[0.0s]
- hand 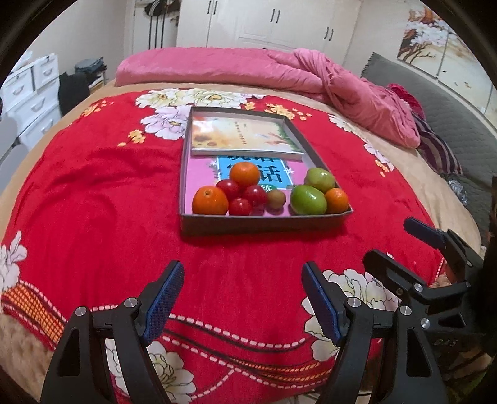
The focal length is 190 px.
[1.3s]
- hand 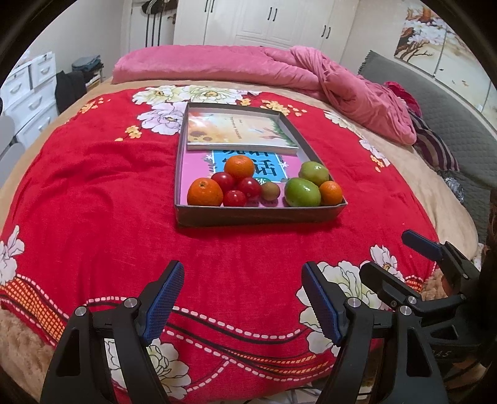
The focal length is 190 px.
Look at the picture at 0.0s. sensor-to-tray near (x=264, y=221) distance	8 inches
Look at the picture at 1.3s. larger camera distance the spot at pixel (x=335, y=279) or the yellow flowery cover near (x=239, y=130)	the yellow flowery cover near (x=239, y=130)
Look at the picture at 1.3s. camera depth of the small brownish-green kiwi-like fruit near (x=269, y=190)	9 inches
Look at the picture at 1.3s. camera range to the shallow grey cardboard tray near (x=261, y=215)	8 inches
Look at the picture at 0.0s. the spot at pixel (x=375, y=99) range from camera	21 inches
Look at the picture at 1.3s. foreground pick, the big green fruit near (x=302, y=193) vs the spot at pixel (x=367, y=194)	the big green fruit near (x=302, y=193)
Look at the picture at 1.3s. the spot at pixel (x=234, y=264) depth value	8 inches
